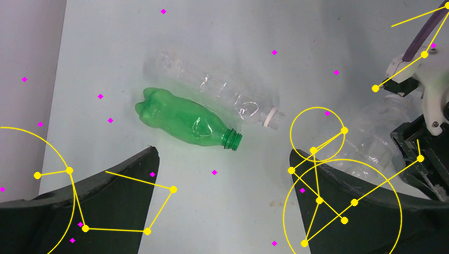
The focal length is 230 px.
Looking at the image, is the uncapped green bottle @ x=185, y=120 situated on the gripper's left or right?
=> left
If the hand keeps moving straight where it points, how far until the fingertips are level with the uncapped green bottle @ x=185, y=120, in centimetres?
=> 12.9 cm
